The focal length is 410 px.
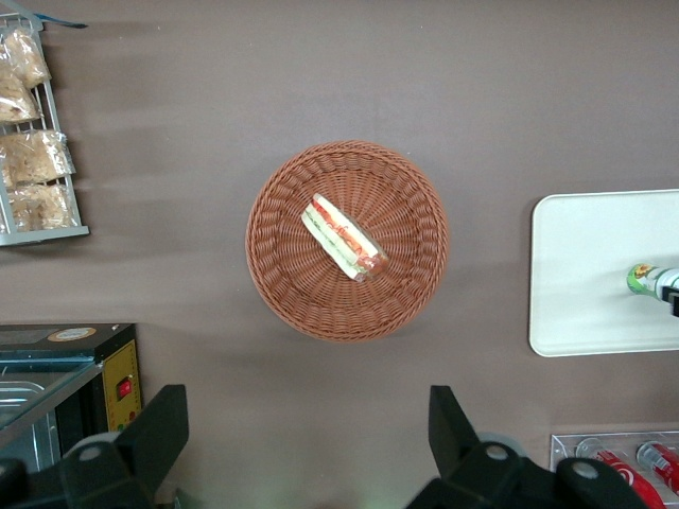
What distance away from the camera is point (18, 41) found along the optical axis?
20.39 inches

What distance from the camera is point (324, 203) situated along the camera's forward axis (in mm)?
568

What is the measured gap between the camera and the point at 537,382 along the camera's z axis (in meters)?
0.66

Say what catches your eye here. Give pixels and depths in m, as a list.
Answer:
- gum (643,279): 0.602 m
- tray (594,277): 0.636 m

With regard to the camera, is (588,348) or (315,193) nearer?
(315,193)

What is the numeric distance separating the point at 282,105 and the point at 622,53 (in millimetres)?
492

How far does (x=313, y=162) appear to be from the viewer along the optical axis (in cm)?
56.5

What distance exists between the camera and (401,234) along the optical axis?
0.60 metres

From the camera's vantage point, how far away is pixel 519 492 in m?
0.09

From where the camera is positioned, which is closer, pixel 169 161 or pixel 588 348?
pixel 169 161

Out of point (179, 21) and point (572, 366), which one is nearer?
point (179, 21)

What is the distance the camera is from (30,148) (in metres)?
0.54

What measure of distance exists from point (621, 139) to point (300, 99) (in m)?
0.47

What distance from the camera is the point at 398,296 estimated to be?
607mm

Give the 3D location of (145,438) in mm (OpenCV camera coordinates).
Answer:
(-54, 49, 113)

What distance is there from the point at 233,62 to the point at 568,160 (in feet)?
1.66

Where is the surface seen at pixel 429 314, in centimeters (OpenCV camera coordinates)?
(13.6, 8.5, 64.4)

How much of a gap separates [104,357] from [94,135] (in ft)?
1.03
